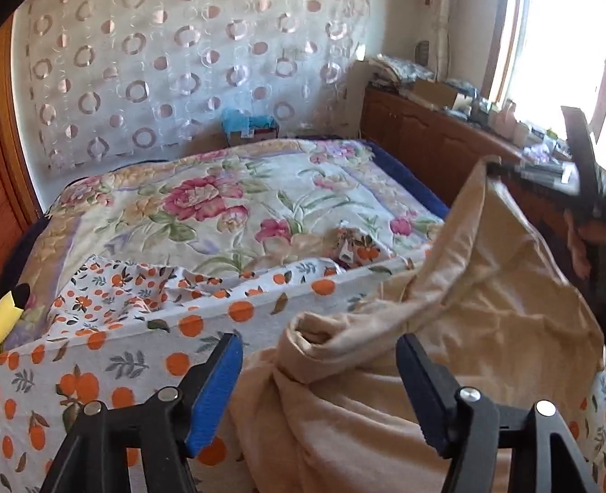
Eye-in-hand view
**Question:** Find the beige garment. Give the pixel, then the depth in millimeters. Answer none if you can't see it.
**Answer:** [371, 419], 122 mm

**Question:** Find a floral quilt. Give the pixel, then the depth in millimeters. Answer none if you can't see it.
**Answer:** [216, 201], 806 mm

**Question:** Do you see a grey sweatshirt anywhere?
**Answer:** No

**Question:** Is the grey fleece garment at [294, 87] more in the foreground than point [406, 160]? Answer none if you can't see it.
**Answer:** none

